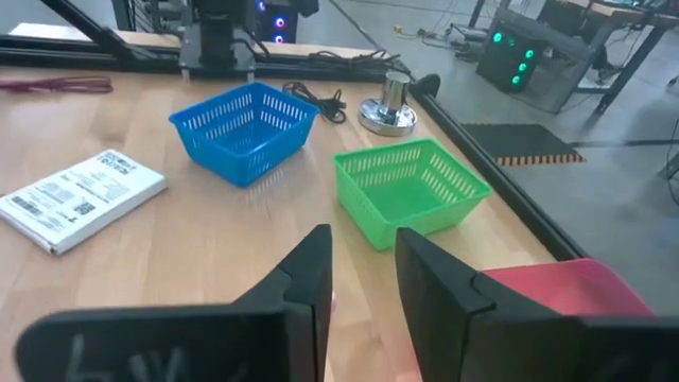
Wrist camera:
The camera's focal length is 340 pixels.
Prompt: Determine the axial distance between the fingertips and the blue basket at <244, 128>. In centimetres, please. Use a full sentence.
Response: In the pointing direction, the distance still to close between the jaws and the blue basket at <244, 128> is 39.1 centimetres.

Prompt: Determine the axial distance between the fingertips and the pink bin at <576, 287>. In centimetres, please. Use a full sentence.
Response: In the pointing direction, the distance still to close between the jaws and the pink bin at <576, 287> is 17.1 centimetres.

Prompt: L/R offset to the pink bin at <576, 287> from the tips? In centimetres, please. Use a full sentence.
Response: Measured sideways from the fingers, the position of the pink bin at <576, 287> is 21.0 centimetres right.

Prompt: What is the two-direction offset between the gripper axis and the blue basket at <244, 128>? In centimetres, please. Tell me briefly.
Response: Shift 14.8 centimetres left and 3.6 centimetres down.

